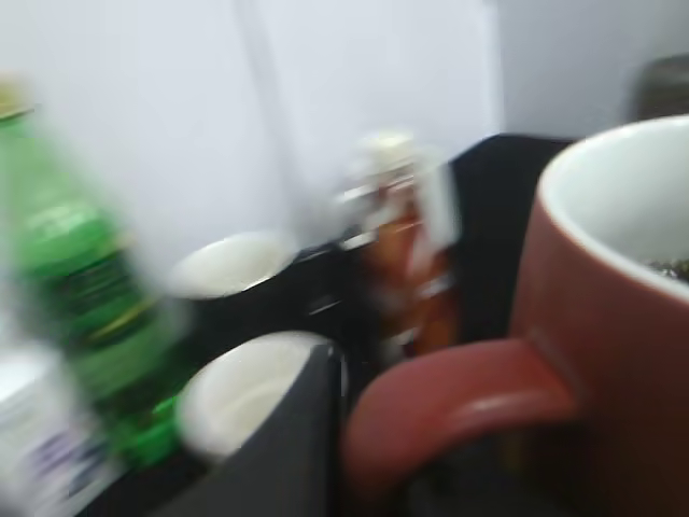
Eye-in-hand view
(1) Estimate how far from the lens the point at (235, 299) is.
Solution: Approximately 34.3 cm.
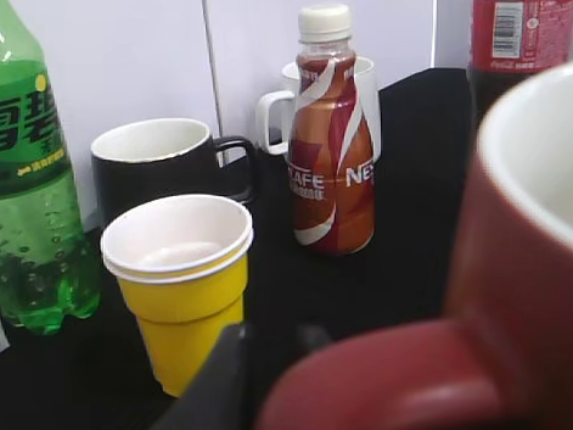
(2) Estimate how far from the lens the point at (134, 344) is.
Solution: Approximately 33.7 cm.
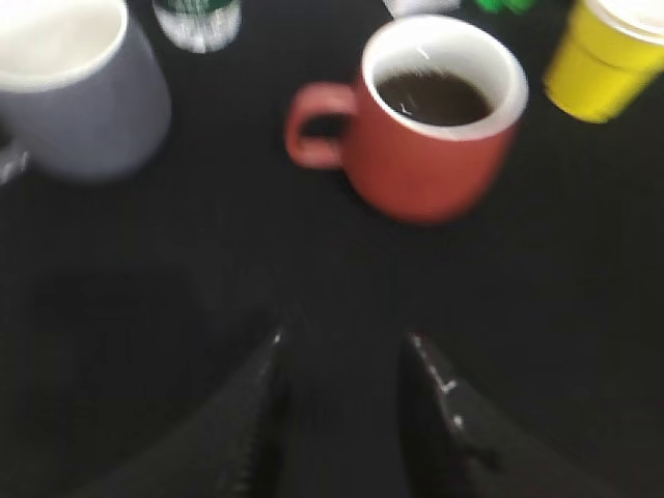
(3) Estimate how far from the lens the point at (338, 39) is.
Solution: Approximately 36.9 cm.
